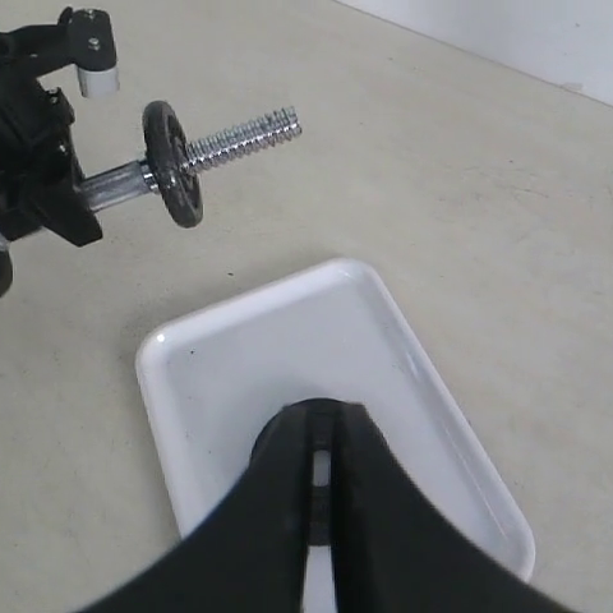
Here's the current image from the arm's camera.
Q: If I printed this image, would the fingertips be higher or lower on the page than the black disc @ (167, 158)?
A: lower
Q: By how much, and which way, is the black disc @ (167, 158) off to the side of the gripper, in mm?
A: 88mm to the left
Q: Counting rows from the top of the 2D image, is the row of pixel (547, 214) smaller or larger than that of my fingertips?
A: smaller
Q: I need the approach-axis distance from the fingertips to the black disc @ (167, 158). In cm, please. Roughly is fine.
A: 27cm
